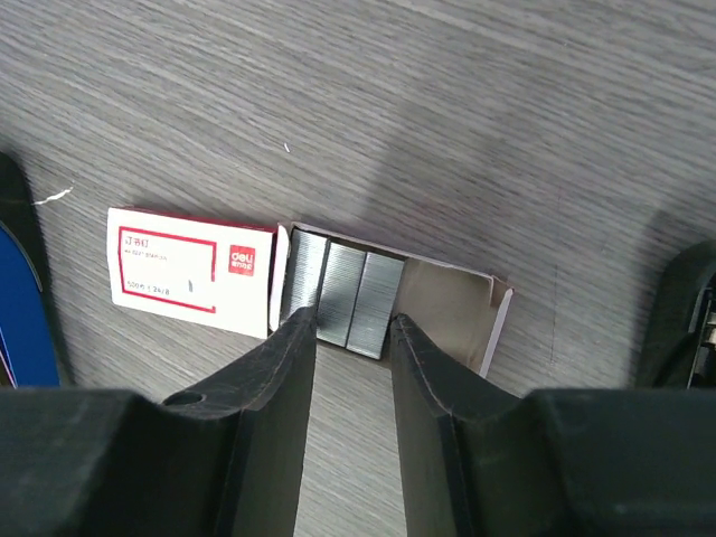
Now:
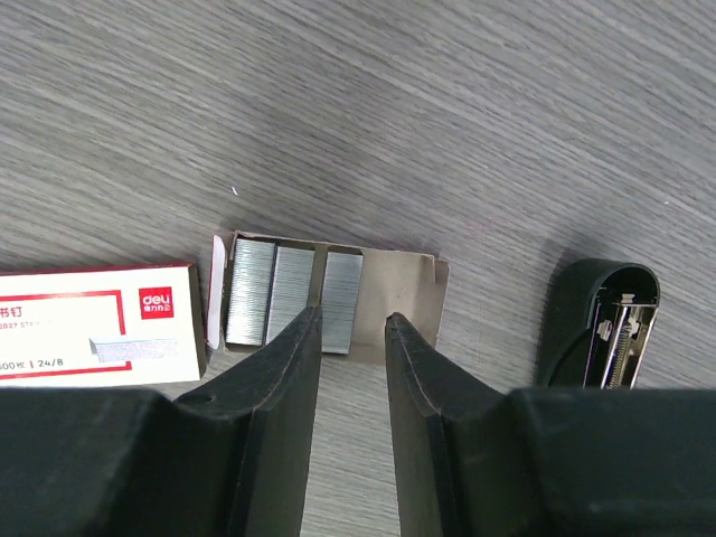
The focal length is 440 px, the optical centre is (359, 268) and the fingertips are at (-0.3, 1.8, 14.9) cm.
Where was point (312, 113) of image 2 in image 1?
[359, 64]
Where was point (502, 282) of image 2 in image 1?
[587, 264]
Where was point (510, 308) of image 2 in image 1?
[598, 298]
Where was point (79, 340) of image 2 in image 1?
[182, 278]
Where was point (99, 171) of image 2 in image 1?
[182, 131]
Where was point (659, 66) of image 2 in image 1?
out of view
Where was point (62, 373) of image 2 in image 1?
[167, 301]
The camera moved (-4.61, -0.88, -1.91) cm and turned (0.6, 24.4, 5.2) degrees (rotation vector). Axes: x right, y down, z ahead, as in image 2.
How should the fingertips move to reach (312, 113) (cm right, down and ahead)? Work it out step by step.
Match in image 1: (359, 64)
Lens distortion: small
Corrected for the turn = (359, 64) rotated by (-0.6, -24.4, -5.2) degrees = (139, 58)
Disparity in x = 139 − 312 = -173 px
Pixels from centre = 139 − 359 = -220 px
Depth = (focal length × move right − pixels from centre × move ahead) ÷ disparity = (440 × (-4.61) − (-220) × (-1.91)) ÷ (-173) = (-2028.4 − 420.2) ÷ (-173) = -2448.6 ÷ (-173) = 14.2 cm
Right of the camera = (x − centre x) × depth ÷ focal length = (312 − 359) × 14.2 ÷ 440 = -1.5 cm
Down from the camera = (y − centre y) × depth ÷ focal length = (113 − 268) × 14.2 ÷ 440 = -5.0 cm
Offset = (right, down, depth) − fingertips = (-1.5, -5.0, 14.2) − (-0.3, 1.8, 14.9) = (-1.2, -6.8, -0.7) cm
Would the fingertips close on that exact spot? no
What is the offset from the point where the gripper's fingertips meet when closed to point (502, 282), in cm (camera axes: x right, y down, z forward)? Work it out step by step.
Match in image 1: (587, 264)
Lens distortion: small
Corrected for the turn = (587, 264) rotated by (-0.6, -24.4, -5.2) degrees = (381, 258)
Disparity in x = 381 − 502 = -121 px
Pixels from centre = 381 − 359 = 22 px
Depth = (focal length × move right − pixels from centre × move ahead) ÷ disparity = (440 × (-4.61) − 22 × (-1.91)) ÷ (-121) = (-2028.4 − (-42.02)) ÷ (-121) = -1986.38 ÷ (-121) = 16.4 cm
Right of the camera = (x − centre x) × depth ÷ focal length = (502 − 359) × 16.4 ÷ 440 = 5.3 cm
Down from the camera = (y − centre y) × depth ÷ focal length = (282 − 268) × 16.4 ÷ 440 = 0.5 cm
Offset = (right, down, depth) − fingertips = (5.3, 0.5, 16.4) − (-0.3, 1.8, 14.9) = (5.6, -1.3, 1.5) cm
Would the fingertips close on that exact spot? no
